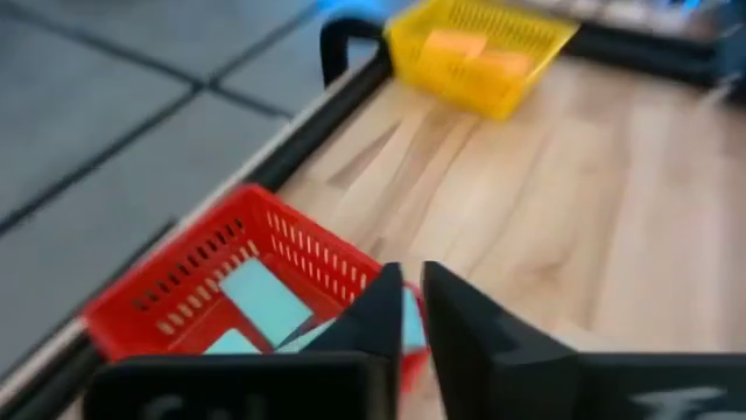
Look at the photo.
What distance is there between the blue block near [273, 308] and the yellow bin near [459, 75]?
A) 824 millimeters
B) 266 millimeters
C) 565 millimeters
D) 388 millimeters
B
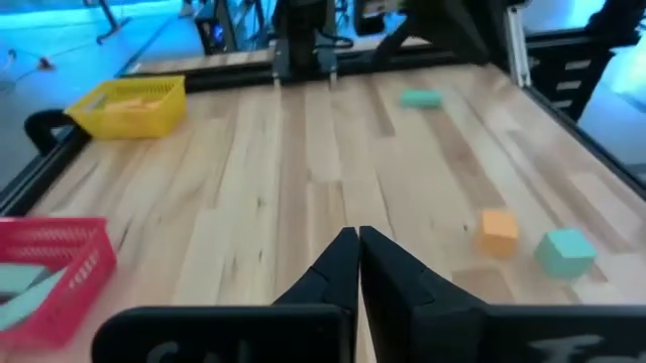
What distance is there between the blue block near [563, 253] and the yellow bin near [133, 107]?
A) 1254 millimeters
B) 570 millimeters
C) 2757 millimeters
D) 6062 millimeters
B
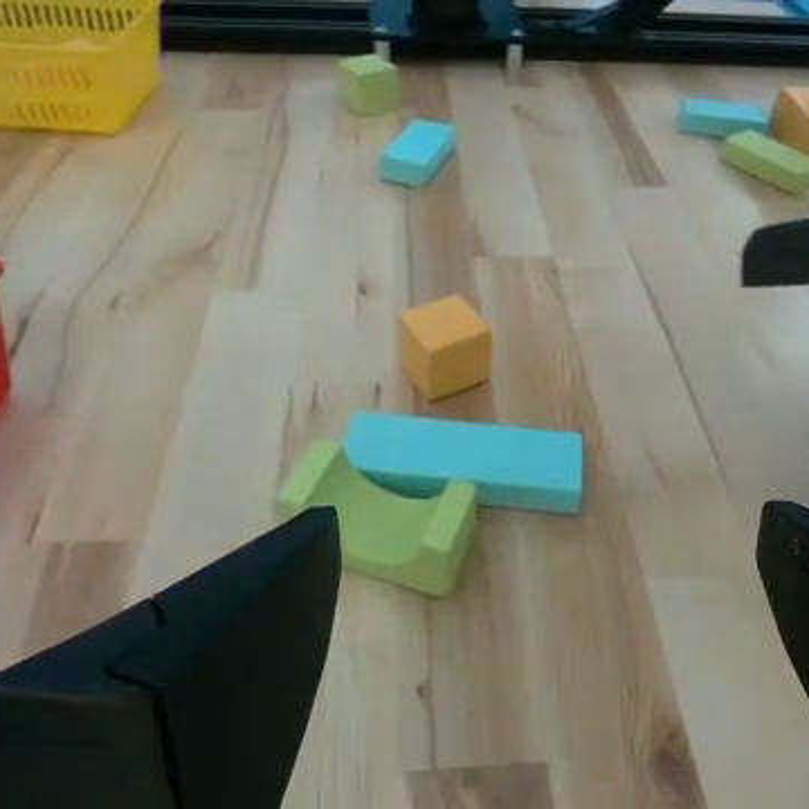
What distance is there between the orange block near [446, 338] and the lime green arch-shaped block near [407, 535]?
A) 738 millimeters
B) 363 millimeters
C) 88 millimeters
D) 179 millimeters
C
